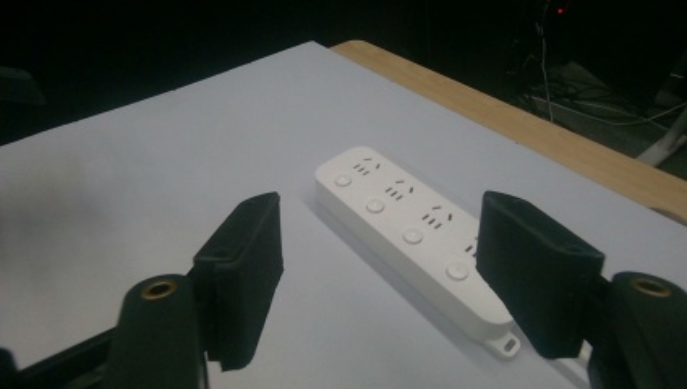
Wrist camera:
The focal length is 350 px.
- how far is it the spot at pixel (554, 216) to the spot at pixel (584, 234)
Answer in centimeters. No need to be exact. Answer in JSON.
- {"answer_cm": 3}
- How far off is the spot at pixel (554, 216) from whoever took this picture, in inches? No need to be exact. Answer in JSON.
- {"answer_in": 13}
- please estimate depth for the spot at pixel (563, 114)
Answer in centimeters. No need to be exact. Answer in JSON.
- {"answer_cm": 164}
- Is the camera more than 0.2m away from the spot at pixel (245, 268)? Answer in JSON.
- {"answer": false}
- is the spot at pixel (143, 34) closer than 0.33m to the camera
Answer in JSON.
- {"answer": false}
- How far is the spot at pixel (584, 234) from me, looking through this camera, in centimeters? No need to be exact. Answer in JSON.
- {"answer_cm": 30}
